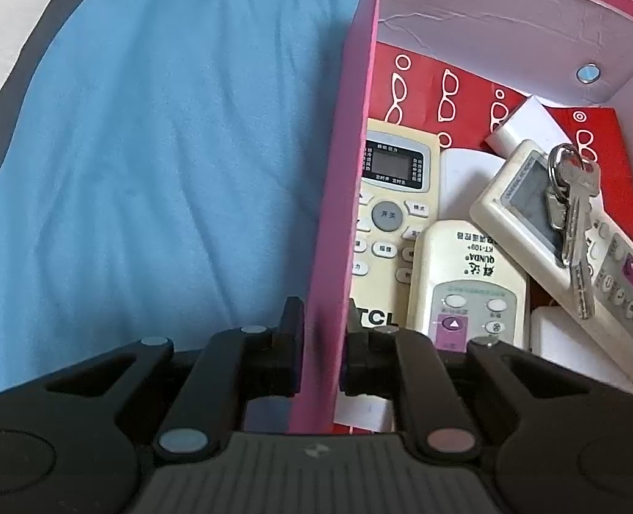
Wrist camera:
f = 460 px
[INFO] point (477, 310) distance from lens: 7 in
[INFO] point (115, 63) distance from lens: 9 in
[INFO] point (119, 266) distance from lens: 8 in
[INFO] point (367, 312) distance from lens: 7 in
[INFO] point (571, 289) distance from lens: 7 in
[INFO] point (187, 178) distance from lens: 8 in
